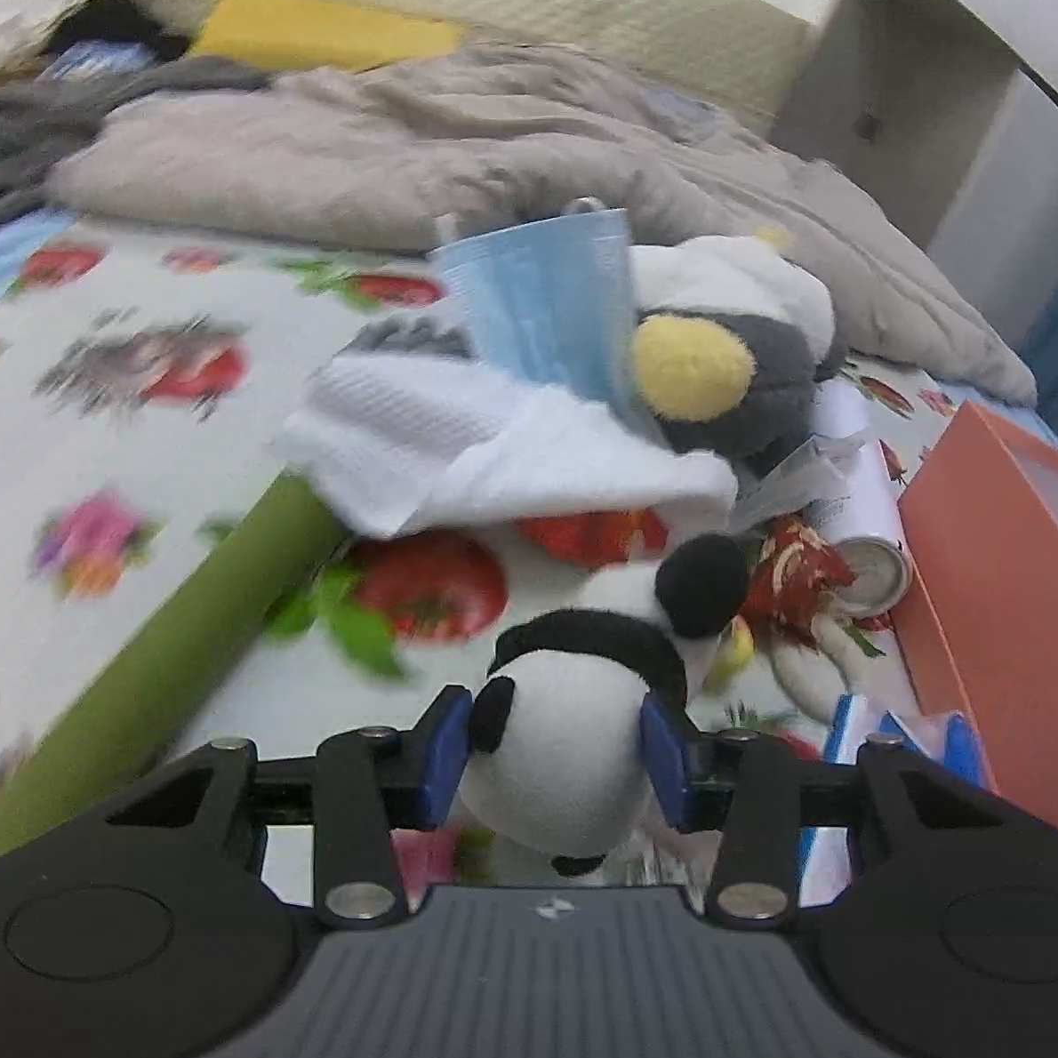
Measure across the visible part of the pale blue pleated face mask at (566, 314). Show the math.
Actual size ~ 7.9 cm
Opposite edges: (462, 321), (634, 310)
Size in pixels = sqrt((634 - 462)**2 + (321 - 310)**2) = 172 px
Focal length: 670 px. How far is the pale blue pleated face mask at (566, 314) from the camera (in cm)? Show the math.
Depth = focal length * actual size / size in pixels = 670 * 7.9 / 172 = 30.8 cm
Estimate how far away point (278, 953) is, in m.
0.048
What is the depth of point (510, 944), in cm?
5.3
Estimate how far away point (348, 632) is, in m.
0.239
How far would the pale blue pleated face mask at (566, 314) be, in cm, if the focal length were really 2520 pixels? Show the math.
Depth = focal length * actual size / size in pixels = 2520 * 7.9 / 172 = 115.7 cm
